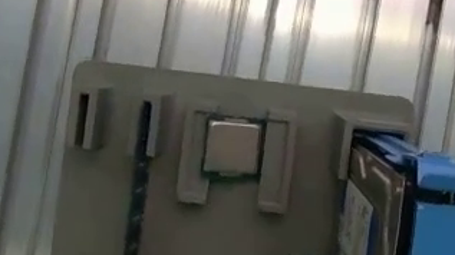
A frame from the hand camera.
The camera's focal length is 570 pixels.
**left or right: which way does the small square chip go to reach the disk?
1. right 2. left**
1. right

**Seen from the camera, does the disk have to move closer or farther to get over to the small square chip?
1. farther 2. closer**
1. farther

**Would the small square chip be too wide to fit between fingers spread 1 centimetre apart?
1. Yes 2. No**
1. Yes

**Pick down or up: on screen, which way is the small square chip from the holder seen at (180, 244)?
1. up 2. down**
1. up

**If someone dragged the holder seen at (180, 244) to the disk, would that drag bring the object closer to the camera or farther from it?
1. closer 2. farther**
1. closer

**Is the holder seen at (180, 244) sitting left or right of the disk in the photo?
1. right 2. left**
2. left

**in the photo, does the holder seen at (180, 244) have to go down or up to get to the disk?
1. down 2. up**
2. up

